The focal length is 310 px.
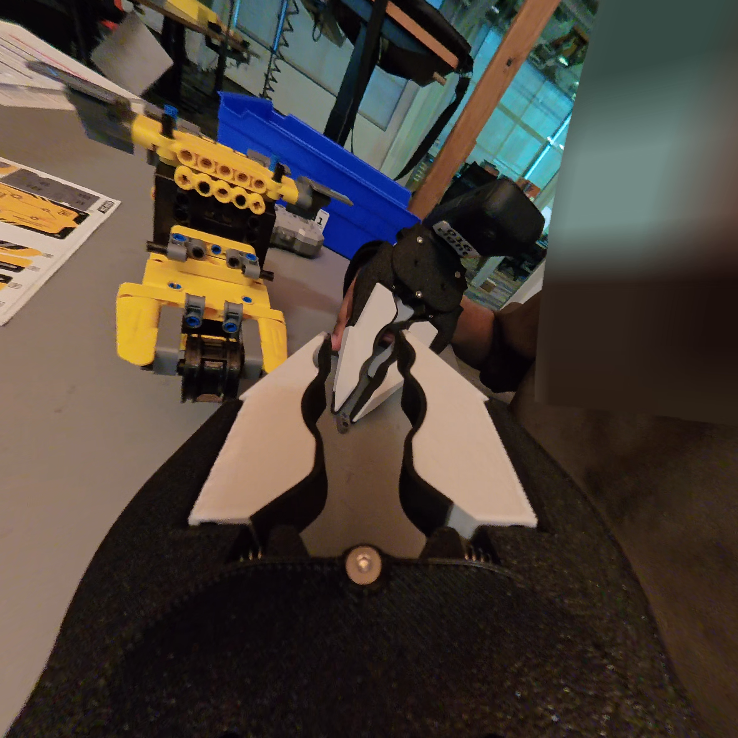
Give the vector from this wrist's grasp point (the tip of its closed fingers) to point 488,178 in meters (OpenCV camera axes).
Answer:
(1.319, -2.079, 3.257)

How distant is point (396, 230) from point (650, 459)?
0.383 m

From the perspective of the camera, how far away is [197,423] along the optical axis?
18.1 cm

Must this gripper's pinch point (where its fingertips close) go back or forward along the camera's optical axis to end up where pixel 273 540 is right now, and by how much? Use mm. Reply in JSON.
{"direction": "back", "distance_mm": 94}

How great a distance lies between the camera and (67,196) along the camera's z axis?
26.2 centimetres

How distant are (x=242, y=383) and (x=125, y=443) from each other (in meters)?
0.075

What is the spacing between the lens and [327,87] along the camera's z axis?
471.0cm

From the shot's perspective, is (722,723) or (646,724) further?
(722,723)

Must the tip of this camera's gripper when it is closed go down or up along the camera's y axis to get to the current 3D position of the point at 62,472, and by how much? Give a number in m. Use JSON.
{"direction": "down", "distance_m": 0.060}

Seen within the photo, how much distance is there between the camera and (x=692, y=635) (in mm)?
162

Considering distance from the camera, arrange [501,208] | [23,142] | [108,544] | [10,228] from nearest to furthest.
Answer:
[108,544] < [501,208] < [10,228] < [23,142]

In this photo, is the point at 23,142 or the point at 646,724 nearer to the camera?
the point at 646,724

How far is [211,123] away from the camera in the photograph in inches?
126.82

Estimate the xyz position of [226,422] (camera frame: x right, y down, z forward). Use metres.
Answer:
(-0.039, 0.015, 0.086)

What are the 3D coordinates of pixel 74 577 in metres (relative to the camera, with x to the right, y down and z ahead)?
(-0.110, 0.078, 0.116)

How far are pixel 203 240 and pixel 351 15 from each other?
193.8 cm

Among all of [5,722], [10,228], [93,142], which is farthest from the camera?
[93,142]

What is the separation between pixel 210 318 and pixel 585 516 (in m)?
0.159

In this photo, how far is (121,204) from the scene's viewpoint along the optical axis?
0.954 ft

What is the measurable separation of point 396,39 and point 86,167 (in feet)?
5.175

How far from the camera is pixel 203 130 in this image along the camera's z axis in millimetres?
2944

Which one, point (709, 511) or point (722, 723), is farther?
point (709, 511)

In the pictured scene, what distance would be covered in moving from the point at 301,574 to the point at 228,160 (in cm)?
17.6

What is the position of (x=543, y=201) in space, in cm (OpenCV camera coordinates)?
(193.5, -184.9, 342.9)

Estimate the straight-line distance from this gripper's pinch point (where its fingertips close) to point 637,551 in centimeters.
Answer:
21.8

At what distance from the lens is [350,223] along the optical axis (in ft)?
1.446

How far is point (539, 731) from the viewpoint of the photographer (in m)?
0.037
